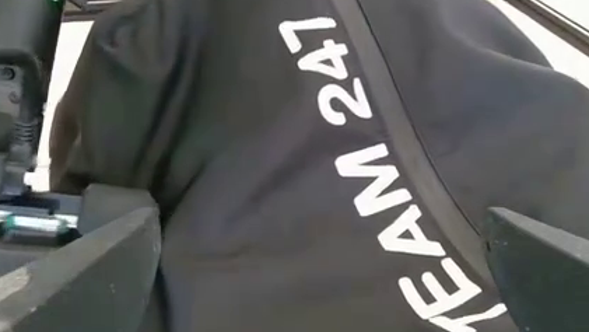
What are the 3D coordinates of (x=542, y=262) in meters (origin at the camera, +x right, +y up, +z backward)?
(0.047, -0.018, -0.087)

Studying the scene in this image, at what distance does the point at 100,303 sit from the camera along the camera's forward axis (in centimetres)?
7.6

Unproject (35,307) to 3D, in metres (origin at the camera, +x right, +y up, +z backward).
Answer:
(-0.035, -0.019, -0.060)

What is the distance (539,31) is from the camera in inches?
22.16

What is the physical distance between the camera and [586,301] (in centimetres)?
7.7

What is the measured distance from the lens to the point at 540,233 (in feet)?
0.295

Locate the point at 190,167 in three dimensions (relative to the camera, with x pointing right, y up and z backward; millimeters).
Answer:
(-50, -1, -218)

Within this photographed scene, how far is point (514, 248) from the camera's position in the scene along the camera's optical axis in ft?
0.313

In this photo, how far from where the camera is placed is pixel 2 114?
0.162 meters

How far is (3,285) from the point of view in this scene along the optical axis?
0.216 ft

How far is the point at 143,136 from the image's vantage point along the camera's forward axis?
0.213 metres

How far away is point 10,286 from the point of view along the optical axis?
0.065 meters
